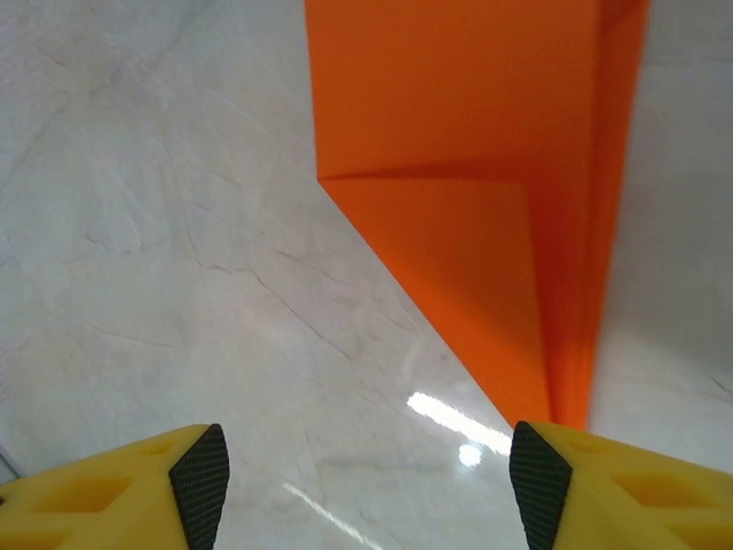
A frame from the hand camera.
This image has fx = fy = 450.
the thin bright orange paper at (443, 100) L-R distance from jaws:
2.3 centimeters right
the thin bright orange paper distance along gripper axis:
7.7 centimeters
the thin bright orange paper vertical alignment error from the gripper axis, hand camera:
6.0 centimeters up
